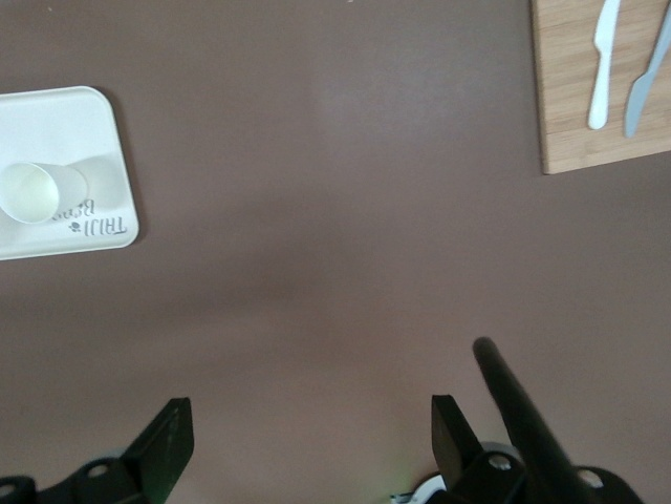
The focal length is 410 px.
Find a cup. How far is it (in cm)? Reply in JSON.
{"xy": [38, 191], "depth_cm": 53.3}
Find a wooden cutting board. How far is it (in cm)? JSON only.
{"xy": [564, 23], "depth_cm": 51.1}
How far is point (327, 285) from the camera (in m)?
0.608
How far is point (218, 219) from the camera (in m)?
0.585
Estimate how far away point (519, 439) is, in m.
0.116
